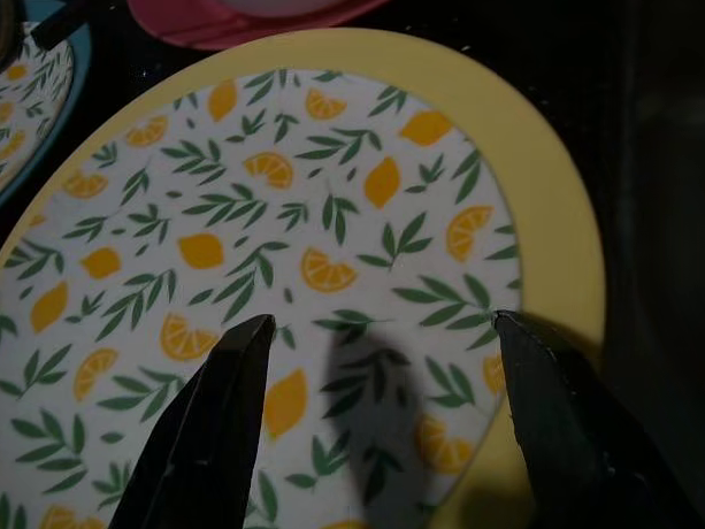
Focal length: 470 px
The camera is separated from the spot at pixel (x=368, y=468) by 11.5 cm.
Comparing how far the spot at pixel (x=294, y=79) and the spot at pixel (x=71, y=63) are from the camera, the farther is the spot at pixel (x=71, y=63).
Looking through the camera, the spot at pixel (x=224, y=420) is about 7.4 cm away.
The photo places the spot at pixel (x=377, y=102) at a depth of 16.6 cm.
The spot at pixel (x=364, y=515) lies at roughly 10.9 cm from the camera.
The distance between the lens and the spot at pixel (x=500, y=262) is 12.5 cm.
